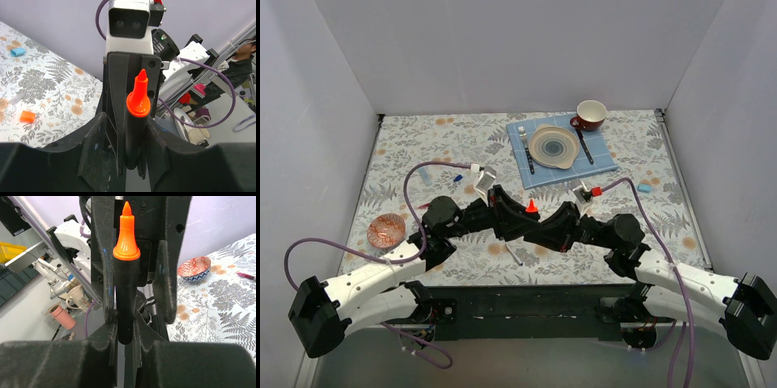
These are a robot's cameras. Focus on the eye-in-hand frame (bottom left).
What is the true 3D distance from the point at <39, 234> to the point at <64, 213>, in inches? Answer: 5.5 inches
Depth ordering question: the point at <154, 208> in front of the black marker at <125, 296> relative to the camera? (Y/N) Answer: N
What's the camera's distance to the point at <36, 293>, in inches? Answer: 102.4 inches
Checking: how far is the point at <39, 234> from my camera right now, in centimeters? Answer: 66.2 centimeters
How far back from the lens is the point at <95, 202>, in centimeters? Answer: 11.9 centimeters
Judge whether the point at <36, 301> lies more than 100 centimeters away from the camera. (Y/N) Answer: Y
